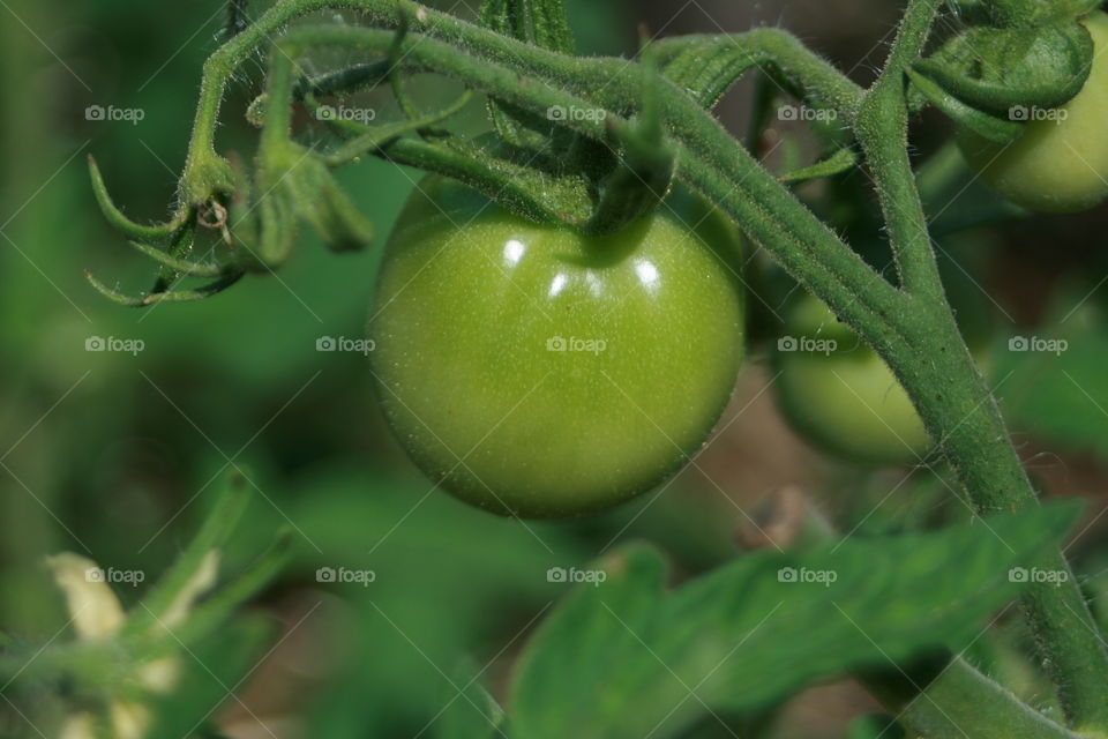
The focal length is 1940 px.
What is the depth value of the green tomato seen at (553,349)? Tell me briefly.
Answer: It's 0.229 metres away.
Tell me the distance between the camera and point (231,605). Tell me briefly.
Answer: 0.231 metres.
How far is the green tomato seen at (553,349) from point (231,605)? Tell me briefly.
Answer: Straight line: 0.049 metres.
What is the distance between the camera and point (583,283)? Tell me briefly.
Answer: It's 0.230 metres away.
From the camera, how far is point (501,383)? Tell me briefly.
Answer: The depth is 0.230 metres.
From the camera, how far is point (614,603)? Tell me briefly.
Answer: 0.200 metres or so.
Judging from the image, how far is point (614,603) from point (501,383)? Tell me briefly.
Answer: Estimated: 0.039 metres.
